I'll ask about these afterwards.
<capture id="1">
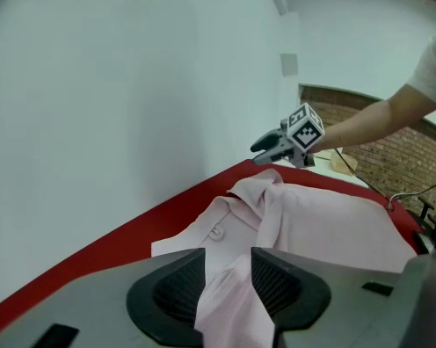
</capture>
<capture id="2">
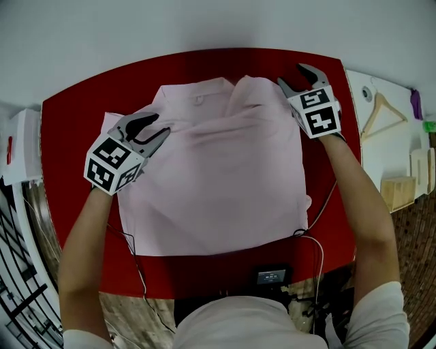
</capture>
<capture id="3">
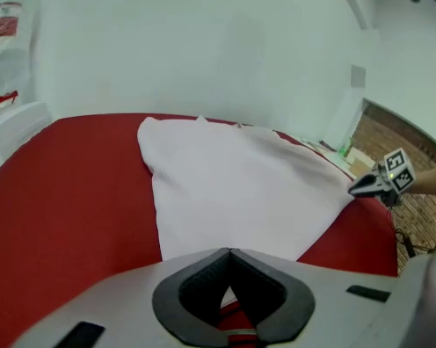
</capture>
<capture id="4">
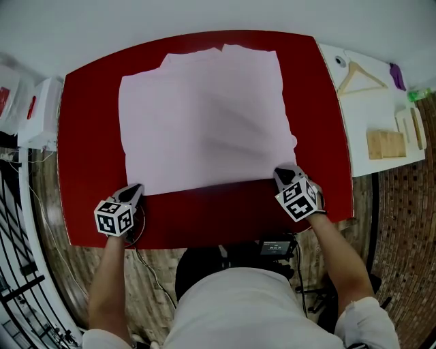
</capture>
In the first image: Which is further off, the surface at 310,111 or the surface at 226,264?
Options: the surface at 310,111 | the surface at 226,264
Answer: the surface at 310,111
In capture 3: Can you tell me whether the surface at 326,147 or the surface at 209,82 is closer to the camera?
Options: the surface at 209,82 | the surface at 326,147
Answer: the surface at 209,82
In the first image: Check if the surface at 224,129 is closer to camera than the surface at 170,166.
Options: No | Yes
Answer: No
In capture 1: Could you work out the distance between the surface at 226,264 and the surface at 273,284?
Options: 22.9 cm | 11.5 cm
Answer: 11.5 cm
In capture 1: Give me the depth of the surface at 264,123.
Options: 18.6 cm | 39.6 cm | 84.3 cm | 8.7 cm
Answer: 84.3 cm
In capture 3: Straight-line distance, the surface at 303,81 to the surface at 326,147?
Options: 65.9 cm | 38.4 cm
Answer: 65.9 cm
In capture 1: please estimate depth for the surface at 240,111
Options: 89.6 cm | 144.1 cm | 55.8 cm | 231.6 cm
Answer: 55.8 cm
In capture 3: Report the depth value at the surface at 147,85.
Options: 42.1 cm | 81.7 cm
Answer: 42.1 cm
